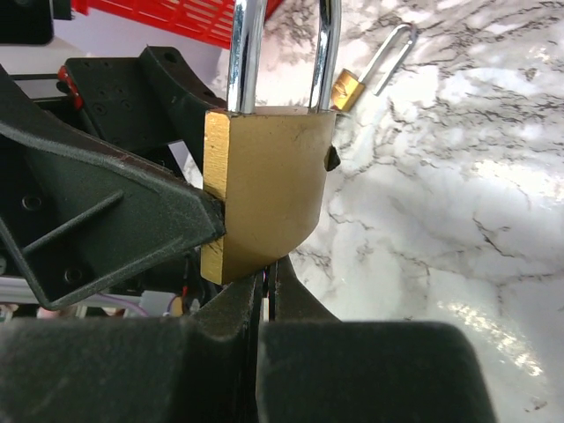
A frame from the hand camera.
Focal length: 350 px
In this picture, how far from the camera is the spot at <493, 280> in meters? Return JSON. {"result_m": 0.170}
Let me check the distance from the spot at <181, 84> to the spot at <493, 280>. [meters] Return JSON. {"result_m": 0.187}
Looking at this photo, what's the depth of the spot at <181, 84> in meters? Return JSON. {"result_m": 0.178}
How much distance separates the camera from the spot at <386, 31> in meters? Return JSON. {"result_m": 0.275}
